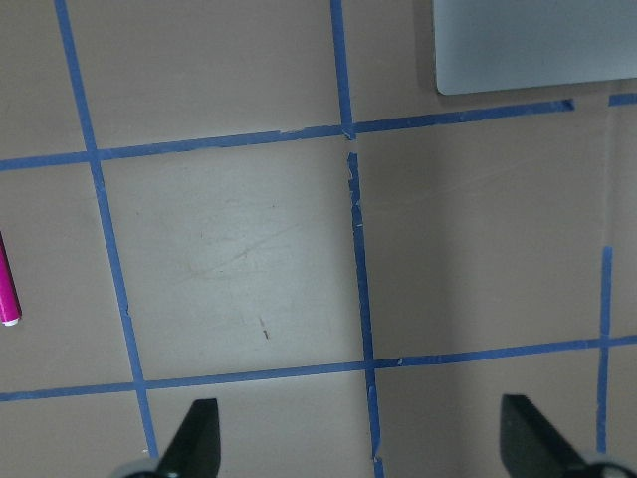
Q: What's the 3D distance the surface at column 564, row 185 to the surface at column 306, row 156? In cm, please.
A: I get 24.7 cm.
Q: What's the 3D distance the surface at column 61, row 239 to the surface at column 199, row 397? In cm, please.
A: I get 21.4 cm.
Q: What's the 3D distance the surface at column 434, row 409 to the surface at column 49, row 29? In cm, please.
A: I get 52.3 cm.
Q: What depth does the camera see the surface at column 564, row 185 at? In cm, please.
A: Around 43.7 cm.
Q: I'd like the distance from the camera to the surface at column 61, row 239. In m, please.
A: It's about 0.451 m away.
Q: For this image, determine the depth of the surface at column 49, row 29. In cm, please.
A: The depth is 40.9 cm.
